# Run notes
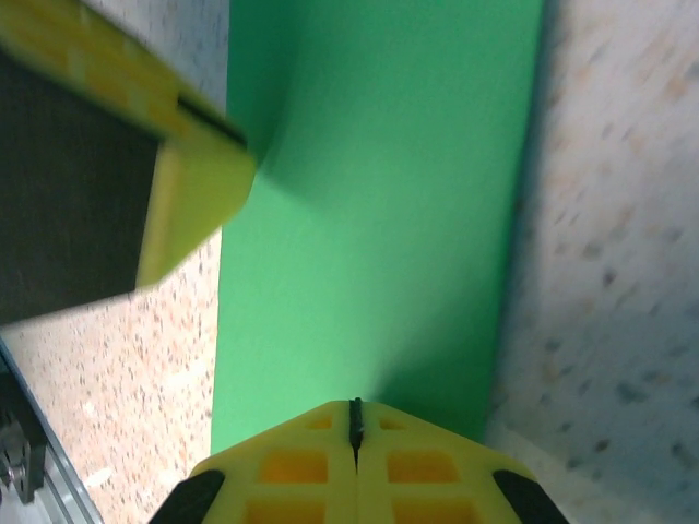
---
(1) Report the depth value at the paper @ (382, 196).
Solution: 10.2 cm
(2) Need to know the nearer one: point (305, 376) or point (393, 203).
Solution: point (393, 203)
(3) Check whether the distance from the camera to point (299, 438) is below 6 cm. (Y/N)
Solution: N
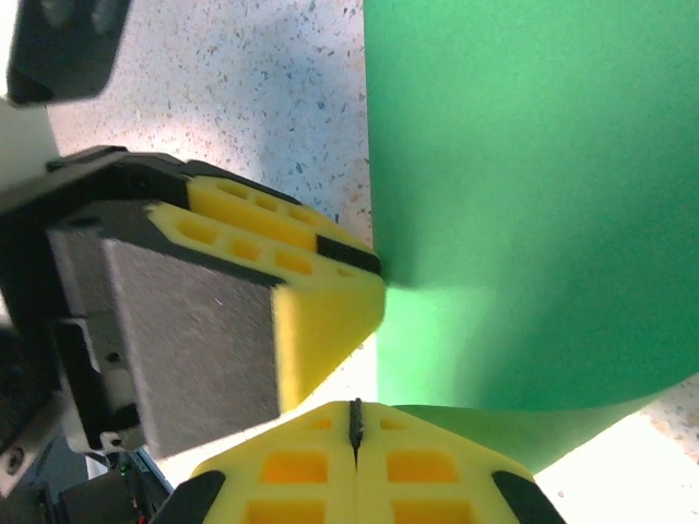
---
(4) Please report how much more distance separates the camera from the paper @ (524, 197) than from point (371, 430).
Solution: 3.1 cm
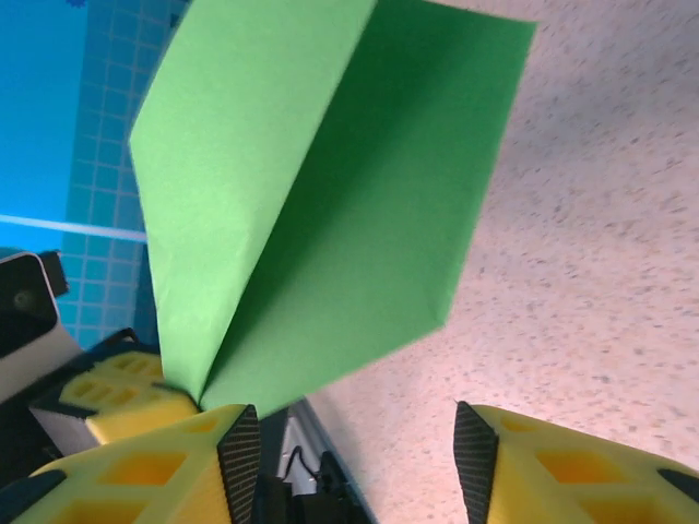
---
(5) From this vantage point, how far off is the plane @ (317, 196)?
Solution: 13.6 cm
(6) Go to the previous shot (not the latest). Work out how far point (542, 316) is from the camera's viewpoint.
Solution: 10.8 cm
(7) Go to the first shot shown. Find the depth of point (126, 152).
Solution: 7.2 cm
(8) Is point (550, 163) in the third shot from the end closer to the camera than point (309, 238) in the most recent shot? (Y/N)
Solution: Y
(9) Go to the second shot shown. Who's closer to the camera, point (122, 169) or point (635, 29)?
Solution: point (635, 29)
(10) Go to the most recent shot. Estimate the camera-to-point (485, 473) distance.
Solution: 7.5 cm
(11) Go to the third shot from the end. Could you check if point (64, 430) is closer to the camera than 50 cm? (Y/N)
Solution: Y
